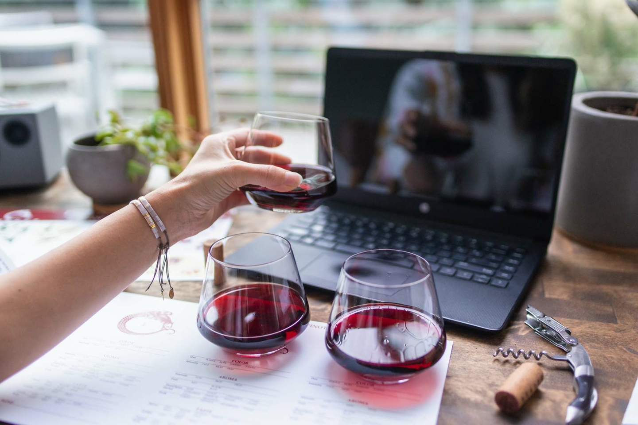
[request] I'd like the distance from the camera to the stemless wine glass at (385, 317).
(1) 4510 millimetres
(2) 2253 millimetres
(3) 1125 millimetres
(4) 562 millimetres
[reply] (4)
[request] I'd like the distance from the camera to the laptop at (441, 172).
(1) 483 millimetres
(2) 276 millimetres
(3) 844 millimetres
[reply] (3)
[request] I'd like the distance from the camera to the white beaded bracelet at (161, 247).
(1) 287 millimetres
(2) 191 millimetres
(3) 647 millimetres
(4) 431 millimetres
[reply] (3)
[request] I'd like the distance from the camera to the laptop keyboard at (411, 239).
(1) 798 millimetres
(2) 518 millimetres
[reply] (1)
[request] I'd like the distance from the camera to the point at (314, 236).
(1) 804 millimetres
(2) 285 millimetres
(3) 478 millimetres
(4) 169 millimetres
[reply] (1)
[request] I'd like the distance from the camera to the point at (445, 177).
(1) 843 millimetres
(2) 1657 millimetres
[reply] (1)
